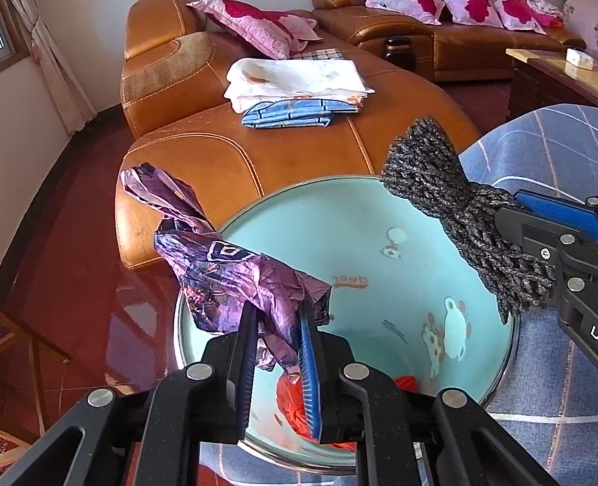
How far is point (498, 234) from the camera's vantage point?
143 millimetres

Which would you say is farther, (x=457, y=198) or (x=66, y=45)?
(x=66, y=45)

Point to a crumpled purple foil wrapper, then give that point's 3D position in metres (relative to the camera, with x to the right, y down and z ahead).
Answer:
(223, 270), at (-0.030, 0.011, 0.125)

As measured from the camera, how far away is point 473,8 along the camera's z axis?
1560mm

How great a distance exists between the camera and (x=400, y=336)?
1.120 ft

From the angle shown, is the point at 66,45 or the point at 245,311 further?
the point at 66,45

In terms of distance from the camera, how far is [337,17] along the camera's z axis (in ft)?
5.253

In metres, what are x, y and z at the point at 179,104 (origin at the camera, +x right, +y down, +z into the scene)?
(-0.371, -0.436, 0.900)

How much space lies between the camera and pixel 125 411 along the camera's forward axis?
6.5 centimetres

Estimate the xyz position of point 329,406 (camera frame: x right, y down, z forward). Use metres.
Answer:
(0.008, 0.041, 0.073)

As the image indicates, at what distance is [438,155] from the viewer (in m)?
0.153

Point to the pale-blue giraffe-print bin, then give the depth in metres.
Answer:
[380,223], 0.284 metres

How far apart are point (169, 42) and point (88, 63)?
153.0 centimetres

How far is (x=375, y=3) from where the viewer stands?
5.204 ft

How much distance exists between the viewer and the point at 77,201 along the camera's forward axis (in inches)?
57.58

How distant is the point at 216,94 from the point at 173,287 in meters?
0.635

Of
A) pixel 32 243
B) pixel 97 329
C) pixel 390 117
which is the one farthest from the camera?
pixel 32 243

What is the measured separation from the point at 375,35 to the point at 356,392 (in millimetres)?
1760

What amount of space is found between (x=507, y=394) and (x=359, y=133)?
69.1cm
